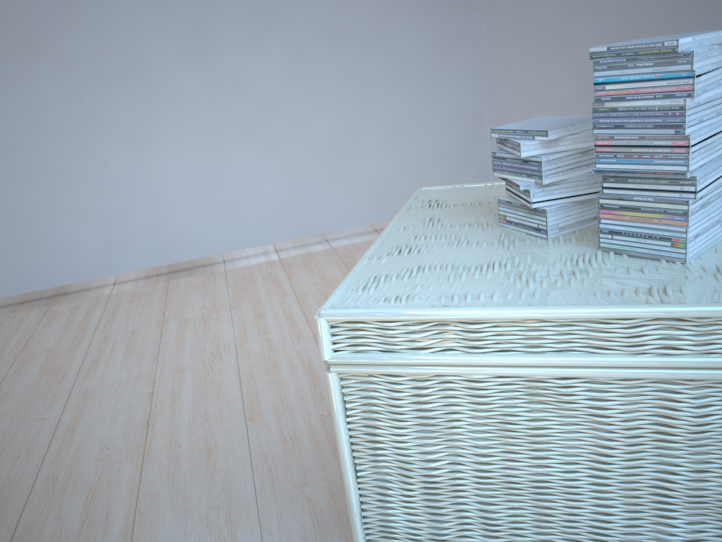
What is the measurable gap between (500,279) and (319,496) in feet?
2.15

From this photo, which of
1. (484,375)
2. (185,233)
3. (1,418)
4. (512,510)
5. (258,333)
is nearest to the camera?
(484,375)

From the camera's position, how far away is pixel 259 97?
2770mm

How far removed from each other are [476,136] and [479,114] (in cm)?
10

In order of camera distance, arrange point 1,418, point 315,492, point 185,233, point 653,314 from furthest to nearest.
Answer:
point 185,233 → point 1,418 → point 315,492 → point 653,314

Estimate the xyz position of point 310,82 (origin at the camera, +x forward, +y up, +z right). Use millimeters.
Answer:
(2805, 843, -226)

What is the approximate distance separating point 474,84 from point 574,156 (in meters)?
2.10

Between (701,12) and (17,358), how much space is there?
2382 millimetres

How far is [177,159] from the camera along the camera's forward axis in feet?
9.07

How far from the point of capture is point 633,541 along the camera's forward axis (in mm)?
872

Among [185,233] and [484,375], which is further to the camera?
[185,233]

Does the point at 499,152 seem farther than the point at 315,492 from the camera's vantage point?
No

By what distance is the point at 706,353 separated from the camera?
750 mm

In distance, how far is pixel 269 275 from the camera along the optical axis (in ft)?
8.73

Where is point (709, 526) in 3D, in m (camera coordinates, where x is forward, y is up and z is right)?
(0.82, -0.34, 0.46)

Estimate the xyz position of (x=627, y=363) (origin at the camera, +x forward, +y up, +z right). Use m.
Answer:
(0.76, -0.11, 0.32)

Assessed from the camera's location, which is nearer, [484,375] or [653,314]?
[653,314]

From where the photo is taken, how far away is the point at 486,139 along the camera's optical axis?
3084mm

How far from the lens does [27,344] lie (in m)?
2.30

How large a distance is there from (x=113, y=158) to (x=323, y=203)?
95cm

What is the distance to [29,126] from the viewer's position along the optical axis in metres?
2.59

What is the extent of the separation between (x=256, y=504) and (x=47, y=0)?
2.20 meters

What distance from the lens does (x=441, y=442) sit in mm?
896
